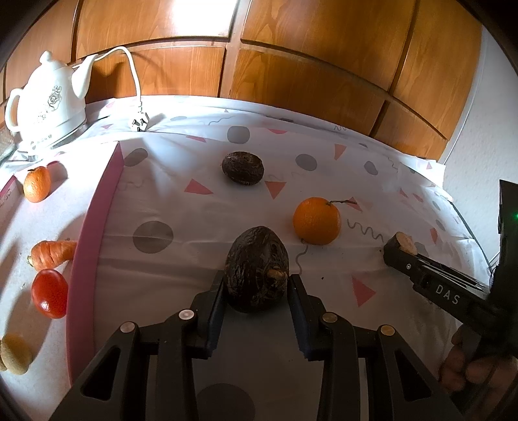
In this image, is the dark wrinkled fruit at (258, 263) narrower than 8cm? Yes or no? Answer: yes
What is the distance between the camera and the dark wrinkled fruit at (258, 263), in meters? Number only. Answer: 0.100
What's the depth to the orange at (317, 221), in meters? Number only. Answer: 0.147
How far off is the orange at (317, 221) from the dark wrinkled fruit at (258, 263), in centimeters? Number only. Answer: 6.9
